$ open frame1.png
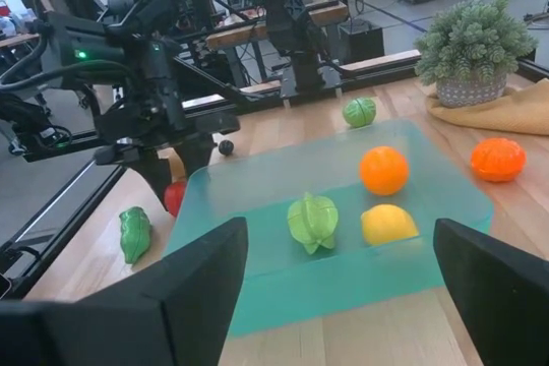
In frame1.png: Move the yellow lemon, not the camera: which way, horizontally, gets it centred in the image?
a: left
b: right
a: left
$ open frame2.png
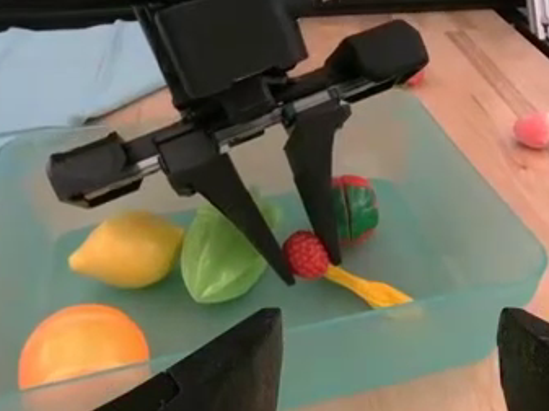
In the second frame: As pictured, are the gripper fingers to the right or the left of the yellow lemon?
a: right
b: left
a: right
